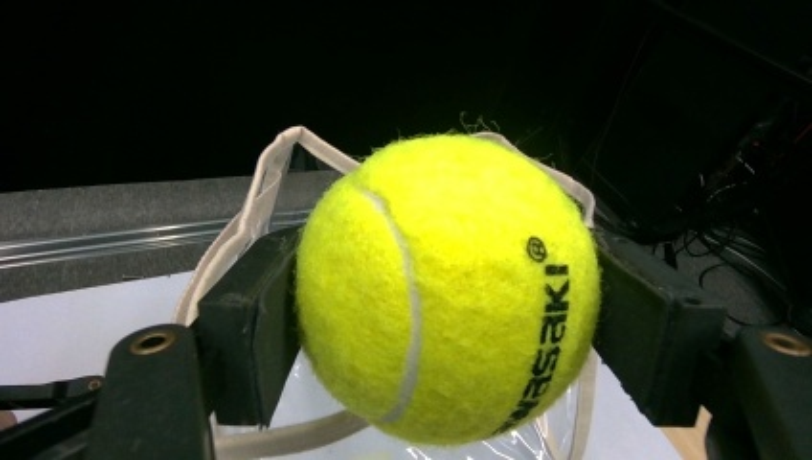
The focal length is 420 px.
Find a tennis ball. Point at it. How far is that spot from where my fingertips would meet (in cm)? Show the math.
Where the fingertips would meet: pixel (438, 253), depth ≈ 11.2 cm
Tennis ball: pixel (449, 292), depth ≈ 6.6 cm
Forward = object depth − fingertip depth = 6.6 − 11.2 = -4.6 cm
Right of the fingertips ≈ -0.2 cm
Down from the fingertips ≈ 0.3 cm
Total distance = √(forward² + right² + down²) = √((-4.6)² + (-0.2)² + 0.3²) = 4.6 cm
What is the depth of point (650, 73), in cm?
119.3
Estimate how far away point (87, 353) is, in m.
0.322
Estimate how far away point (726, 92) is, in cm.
114.8
